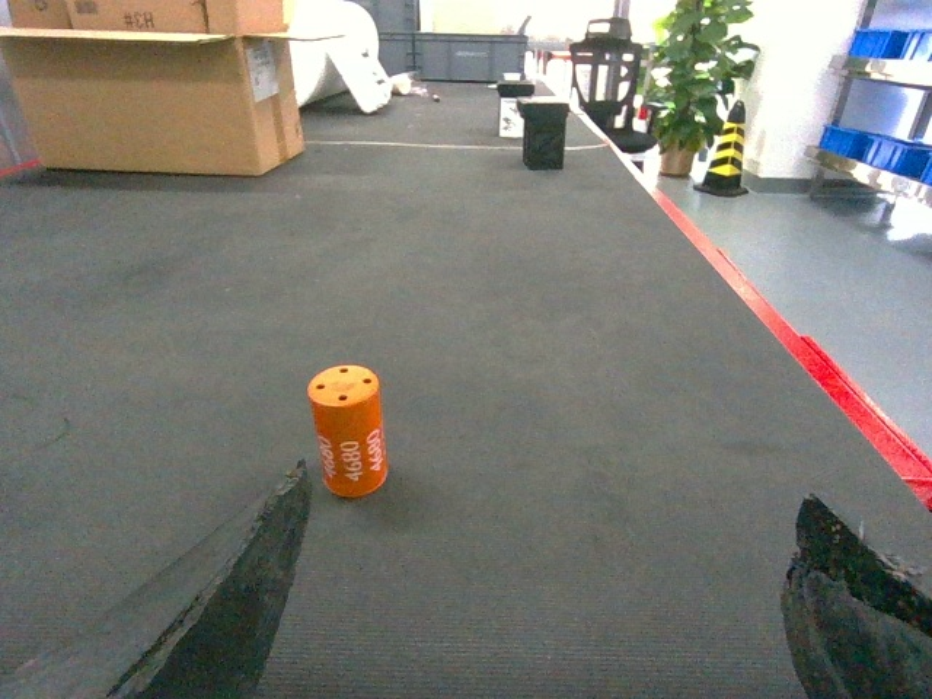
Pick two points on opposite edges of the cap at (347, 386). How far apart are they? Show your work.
Actual span ≈ 4.3 cm
Edges: (309, 386), (377, 386)
Apparent span = 377 - 309 = 68 px
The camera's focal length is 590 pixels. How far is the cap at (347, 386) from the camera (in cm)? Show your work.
Distance from the camera = focal length · actual span / apparent span = 590 · 4.3 / 68 = 37.3 cm
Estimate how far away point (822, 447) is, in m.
0.46
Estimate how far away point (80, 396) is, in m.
0.50
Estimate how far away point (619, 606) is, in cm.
33.3
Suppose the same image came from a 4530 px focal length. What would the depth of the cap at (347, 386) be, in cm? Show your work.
Distance from the camera = focal length · actual span / apparent span = 4530 · 4.3 / 68 = 286.5 cm
